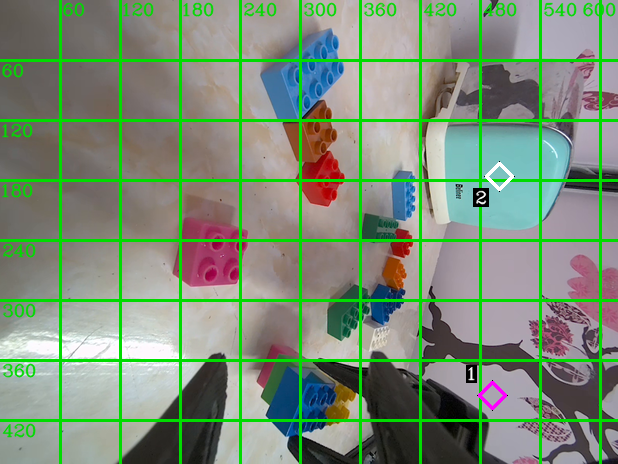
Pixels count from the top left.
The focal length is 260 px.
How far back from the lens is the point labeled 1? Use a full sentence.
The camera is separated from the point labeled 1 by 69.0cm.
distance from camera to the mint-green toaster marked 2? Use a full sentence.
Along the camera's viewing axis, the mint-green toaster marked 2 is 43.3cm out.
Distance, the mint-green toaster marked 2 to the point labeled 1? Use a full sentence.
The Euclidean distance from the mint-green toaster marked 2 to the point labeled 1 measures 55.3cm.
